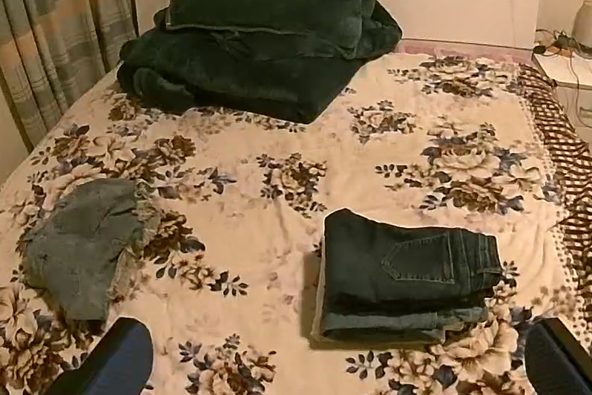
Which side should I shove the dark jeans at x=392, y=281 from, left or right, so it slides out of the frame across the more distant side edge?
right
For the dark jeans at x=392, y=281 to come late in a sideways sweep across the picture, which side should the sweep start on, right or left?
left
